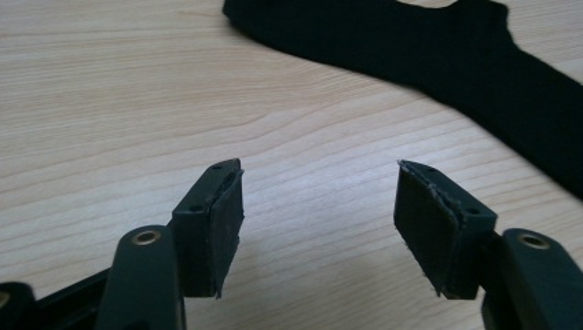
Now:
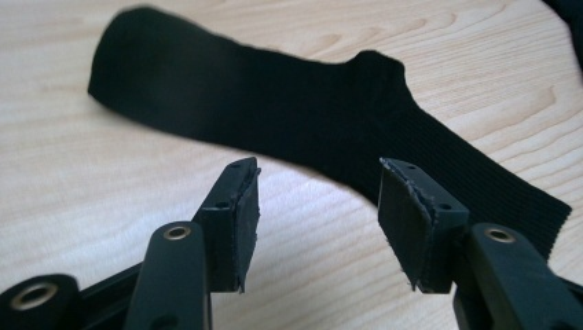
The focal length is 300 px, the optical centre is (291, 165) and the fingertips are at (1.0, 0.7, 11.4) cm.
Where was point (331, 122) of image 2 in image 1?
[434, 55]
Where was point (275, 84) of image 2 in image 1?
[380, 21]
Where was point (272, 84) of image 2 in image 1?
[378, 21]
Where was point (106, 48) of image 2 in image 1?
out of view
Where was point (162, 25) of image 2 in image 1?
out of view
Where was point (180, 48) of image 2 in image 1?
out of view
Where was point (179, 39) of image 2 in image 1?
out of view
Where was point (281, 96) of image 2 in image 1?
[386, 31]
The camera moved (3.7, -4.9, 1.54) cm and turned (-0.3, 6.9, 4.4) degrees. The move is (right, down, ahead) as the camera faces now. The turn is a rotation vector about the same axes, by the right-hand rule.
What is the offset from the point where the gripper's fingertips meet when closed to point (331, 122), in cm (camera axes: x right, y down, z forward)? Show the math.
In image 1: (434, 55)
Lens distortion: small
Corrected for the turn = (434, 55) rotated by (0.3, -6.9, -4.4) degrees = (384, 49)
Shift in y = 49 - 122 = -73 px
Pixels from centre = 49 - 165 = -116 px
Depth = (focal length · move down - pixels from centre · move ahead) / shift = (300 · (-4.9) - (-116) · 1.54) / (-73) = (-1470 - (-178.64)) / (-73) = -1291.36 / (-73) = 17.7 cm
Right of the camera = (x - centre x) · depth / focal length = (331 - 291) · 17.7 / 300 = 2.4 cm
Down from the camera = (y - centre y) · depth / focal length = (122 - 165) · 17.7 / 300 = -2.5 cm
Offset = (right, down, depth) - fingertips = (2.4, -2.5, 17.7) - (1.0, 0.7, 11.4) = (1.4, -3.2, 6.3) cm
Between the fingers? no
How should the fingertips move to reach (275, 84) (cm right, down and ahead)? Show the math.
In image 1: (380, 21)
Lens distortion: small
Corrected for the turn = (380, 21) rotated by (0.3, -6.9, -4.4) degrees = (331, 18)
Shift in y = 18 - 84 = -66 px
Pixels from centre = 18 - 165 = -147 px
Depth = (focal length · move down - pixels from centre · move ahead) / shift = (300 · (-4.9) - (-147) · 1.54) / (-66) = (-1470 - (-226.38)) / (-66) = -1243.62 / (-66) = 18.8 cm
Right of the camera = (x - centre x) · depth / focal length = (275 - 291) · 18.8 / 300 = -1.0 cm
Down from the camera = (y - centre y) · depth / focal length = (84 - 165) · 18.8 / 300 = -5.1 cm
Offset = (right, down, depth) - fingertips = (-1.0, -5.1, 18.8) - (1.0, 0.7, 11.4) = (-2.0, -5.8, 7.4) cm
Between the fingers? no
